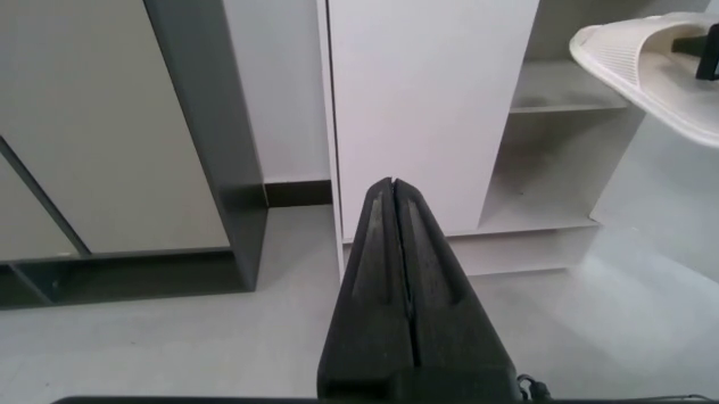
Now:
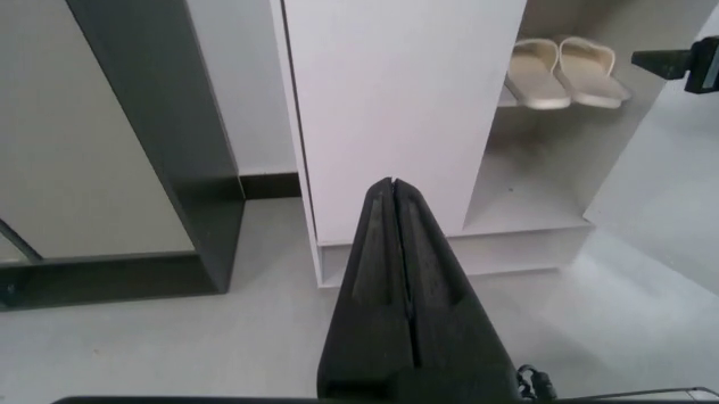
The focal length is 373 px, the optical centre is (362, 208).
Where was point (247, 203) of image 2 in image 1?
[270, 210]
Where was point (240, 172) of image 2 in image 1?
[265, 180]
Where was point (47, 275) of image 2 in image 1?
[87, 274]
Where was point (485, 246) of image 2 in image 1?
[497, 248]
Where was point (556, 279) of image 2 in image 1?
[566, 279]
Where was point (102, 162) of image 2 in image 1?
[157, 160]
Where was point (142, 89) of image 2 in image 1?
[196, 95]
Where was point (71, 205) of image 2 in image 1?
[124, 201]
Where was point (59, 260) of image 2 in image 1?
[106, 254]
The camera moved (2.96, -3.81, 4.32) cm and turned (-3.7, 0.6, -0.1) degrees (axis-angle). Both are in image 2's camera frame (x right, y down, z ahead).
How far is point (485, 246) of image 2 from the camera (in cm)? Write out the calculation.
In image 1: (497, 248)
Lens distortion: small
With the camera's turn undone = (497, 248) rotated by (3.7, -0.6, 0.1) degrees = (492, 224)
Disparity in y = 224 − 246 = -22 px
Pixels from centre = 224 − 208 = 16 px
Depth = (focal length × move down − pixels from centre × move ahead) ÷ disparity = (373 × (-3.81) − 16 × 4.32) ÷ (-22) = (-1421.13 − 69.12) ÷ (-22) = -1490.25 ÷ (-22) = 67.7 cm
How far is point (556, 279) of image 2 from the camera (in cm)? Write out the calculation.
In image 1: (566, 279)
Lens distortion: small
With the camera's turn undone = (566, 279) rotated by (3.7, -0.6, 0.1) degrees = (559, 254)
Disparity in y = 254 − 279 = -25 px
Pixels from centre = 254 − 208 = 46 px
Depth = (focal length × move down − pixels from centre × move ahead) ÷ disparity = (373 × (-3.81) − 46 × 4.32) ÷ (-25) = (-1421.13 − 198.72) ÷ (-25) = -1619.85 ÷ (-25) = 64.8 cm
